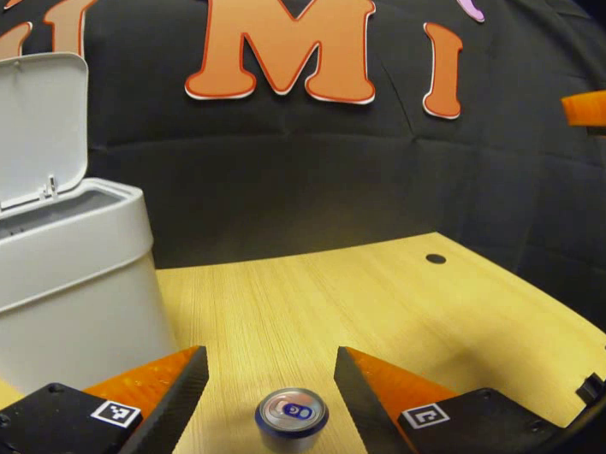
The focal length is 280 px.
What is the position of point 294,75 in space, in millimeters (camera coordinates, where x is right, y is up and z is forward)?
(-7, 312, 430)

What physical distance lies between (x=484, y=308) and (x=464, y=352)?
6.14 inches

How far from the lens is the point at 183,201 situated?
0.495m

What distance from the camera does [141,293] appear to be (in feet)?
0.640

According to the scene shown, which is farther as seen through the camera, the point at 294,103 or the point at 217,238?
the point at 217,238

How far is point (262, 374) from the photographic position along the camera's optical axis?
341 millimetres

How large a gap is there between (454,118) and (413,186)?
25.4 cm

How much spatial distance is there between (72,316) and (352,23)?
665 millimetres

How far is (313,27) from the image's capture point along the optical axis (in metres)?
0.387

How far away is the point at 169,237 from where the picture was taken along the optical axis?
1.710ft

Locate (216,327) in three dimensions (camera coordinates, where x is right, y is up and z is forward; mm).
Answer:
(-146, -199, 432)

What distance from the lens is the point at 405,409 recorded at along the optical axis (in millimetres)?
76

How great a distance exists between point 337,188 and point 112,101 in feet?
1.626

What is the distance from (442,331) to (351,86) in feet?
1.805

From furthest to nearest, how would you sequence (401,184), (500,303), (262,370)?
(401,184), (500,303), (262,370)

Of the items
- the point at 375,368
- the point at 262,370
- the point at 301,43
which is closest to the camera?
the point at 375,368

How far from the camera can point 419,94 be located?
1.765 ft

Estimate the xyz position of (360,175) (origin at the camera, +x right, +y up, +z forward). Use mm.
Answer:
(131, 129, 597)

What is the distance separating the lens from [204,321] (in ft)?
1.441

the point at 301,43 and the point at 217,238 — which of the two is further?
the point at 217,238

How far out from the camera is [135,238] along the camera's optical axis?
0.593ft

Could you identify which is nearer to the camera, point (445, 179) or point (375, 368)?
point (375, 368)

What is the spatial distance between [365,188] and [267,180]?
230 mm
